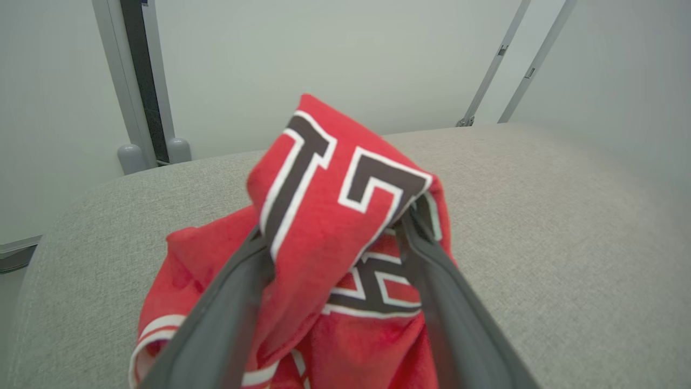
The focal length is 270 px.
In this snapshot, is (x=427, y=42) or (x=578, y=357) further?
(x=427, y=42)

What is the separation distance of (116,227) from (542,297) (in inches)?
14.06

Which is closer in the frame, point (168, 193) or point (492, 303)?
point (492, 303)

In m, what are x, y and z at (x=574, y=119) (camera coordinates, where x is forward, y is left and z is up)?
(0.785, -0.709, 0.223)

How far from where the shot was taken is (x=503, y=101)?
984 mm

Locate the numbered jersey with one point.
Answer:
[324,216]

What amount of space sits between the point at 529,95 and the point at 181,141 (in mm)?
1073

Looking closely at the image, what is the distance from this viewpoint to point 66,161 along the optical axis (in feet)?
1.373

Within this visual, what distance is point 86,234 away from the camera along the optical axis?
204 mm

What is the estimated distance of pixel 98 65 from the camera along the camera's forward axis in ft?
1.219

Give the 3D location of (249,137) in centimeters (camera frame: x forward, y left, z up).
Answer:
(59.4, 21.4, 12.2)

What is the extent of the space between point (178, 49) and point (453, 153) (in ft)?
1.542

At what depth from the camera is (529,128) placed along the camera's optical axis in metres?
0.640

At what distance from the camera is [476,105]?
3.419 ft

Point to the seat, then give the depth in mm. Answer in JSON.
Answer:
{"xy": [539, 226], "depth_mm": 292}

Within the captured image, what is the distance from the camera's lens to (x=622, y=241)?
0.311 metres

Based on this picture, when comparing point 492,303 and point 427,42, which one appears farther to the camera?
point 427,42

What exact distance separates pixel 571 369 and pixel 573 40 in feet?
3.176

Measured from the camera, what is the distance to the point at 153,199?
23.9 centimetres
